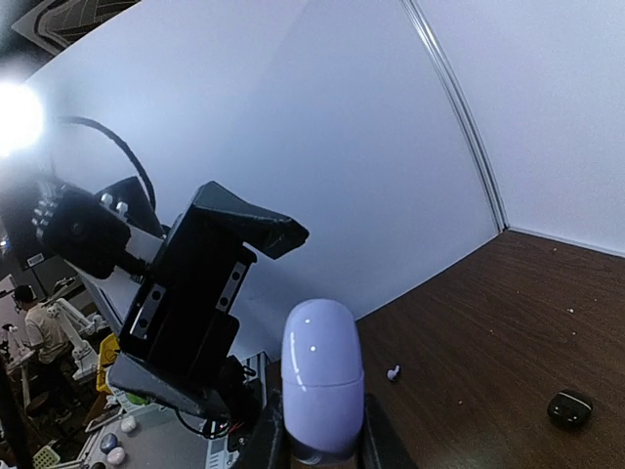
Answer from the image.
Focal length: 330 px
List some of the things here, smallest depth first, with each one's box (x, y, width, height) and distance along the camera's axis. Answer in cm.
1. black computer mouse: [548, 389, 46, 41]; 25.8 cm
2. small white plastic object: [387, 364, 13, 18]; 49.9 cm
3. small white plastic object: [106, 447, 20, 19]; 51.3 cm
4. small white plastic object: [120, 415, 17, 19]; 63.2 cm

